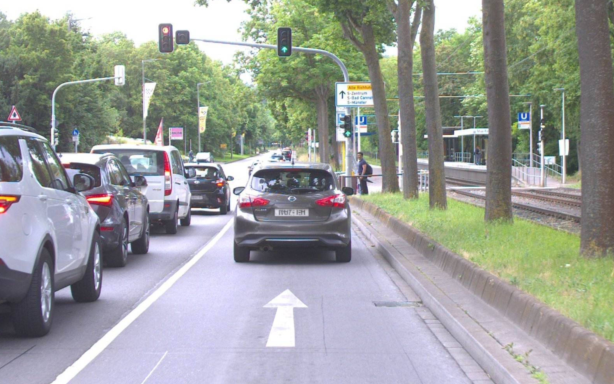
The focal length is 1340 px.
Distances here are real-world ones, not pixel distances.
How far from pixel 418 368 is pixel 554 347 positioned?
3.31 feet

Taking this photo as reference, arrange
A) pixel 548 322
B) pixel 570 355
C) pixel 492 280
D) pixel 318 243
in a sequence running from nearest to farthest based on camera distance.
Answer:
pixel 570 355
pixel 548 322
pixel 492 280
pixel 318 243

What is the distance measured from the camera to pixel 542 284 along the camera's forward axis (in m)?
11.6

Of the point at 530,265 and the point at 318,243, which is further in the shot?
the point at 318,243

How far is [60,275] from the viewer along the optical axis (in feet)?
38.9

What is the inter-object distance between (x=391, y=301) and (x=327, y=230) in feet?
13.7

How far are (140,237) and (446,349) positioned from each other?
966 centimetres

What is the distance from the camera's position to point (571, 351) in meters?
9.17

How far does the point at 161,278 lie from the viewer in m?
17.7

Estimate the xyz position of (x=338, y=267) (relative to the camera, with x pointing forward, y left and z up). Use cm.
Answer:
(1932, -45, -108)

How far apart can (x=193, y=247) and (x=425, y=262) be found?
661 cm

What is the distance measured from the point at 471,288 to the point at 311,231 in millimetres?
4713

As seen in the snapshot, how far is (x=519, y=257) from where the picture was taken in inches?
575

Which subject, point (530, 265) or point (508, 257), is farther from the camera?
point (508, 257)

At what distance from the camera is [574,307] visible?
1008 cm

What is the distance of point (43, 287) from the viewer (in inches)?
445

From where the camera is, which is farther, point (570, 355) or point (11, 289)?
point (11, 289)

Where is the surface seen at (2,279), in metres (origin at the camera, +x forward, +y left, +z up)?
(10.66, 2.42, -0.69)

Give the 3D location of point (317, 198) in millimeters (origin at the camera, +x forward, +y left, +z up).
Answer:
(19057, -148, -94)

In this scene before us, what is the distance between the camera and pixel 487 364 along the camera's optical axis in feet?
33.1

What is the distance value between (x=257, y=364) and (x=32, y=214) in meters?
2.47

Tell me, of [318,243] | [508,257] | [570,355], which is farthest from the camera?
[318,243]

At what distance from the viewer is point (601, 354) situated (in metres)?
8.33
